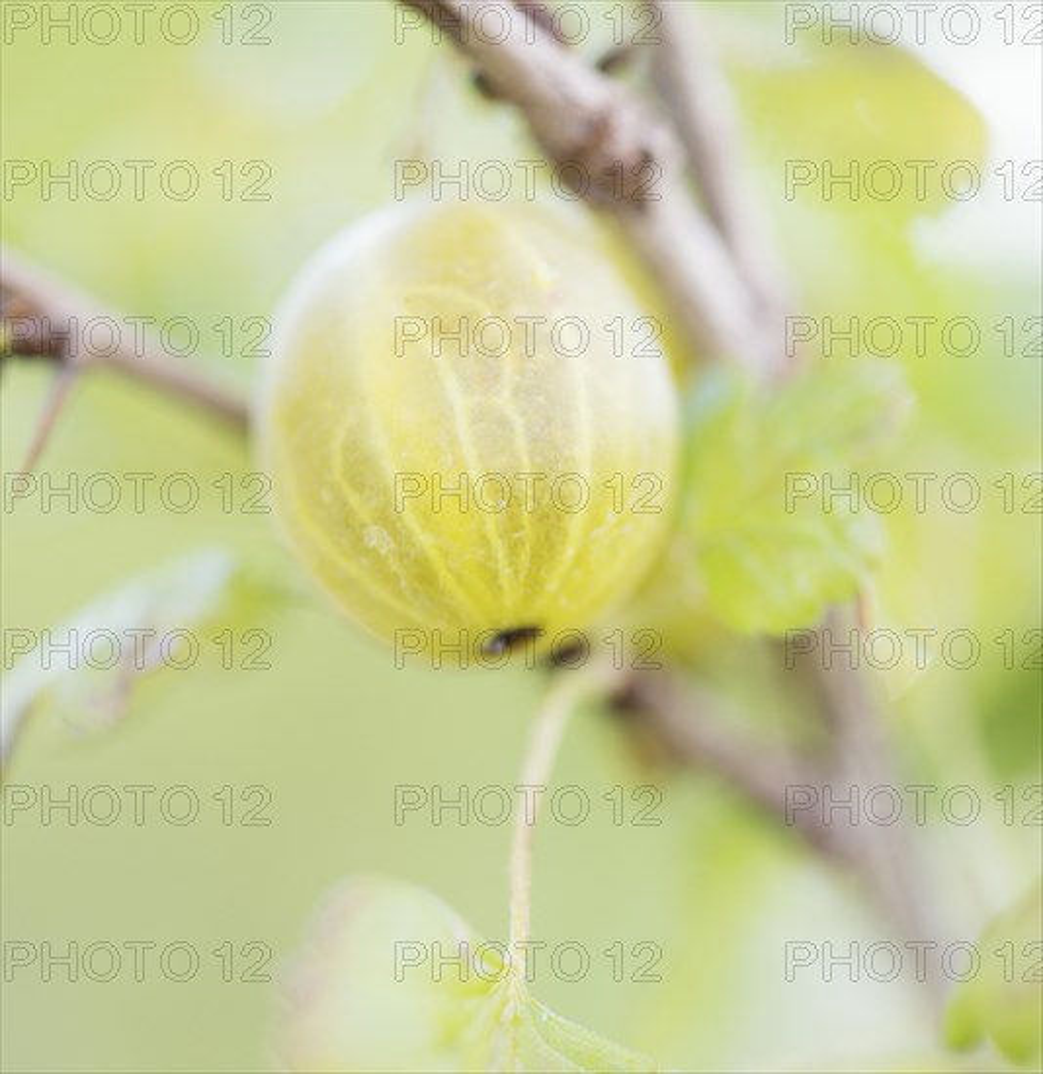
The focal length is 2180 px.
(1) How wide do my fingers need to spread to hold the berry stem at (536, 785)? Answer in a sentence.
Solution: A gripper closing on the berry stem at (536, 785) needs an opening of about 0.001 metres.
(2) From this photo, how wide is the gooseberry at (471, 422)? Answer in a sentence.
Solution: To grasp the gooseberry at (471, 422), the gripper must open about 0.018 metres.
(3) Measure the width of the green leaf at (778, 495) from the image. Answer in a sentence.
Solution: The width of the green leaf at (778, 495) is 0.012 metres.
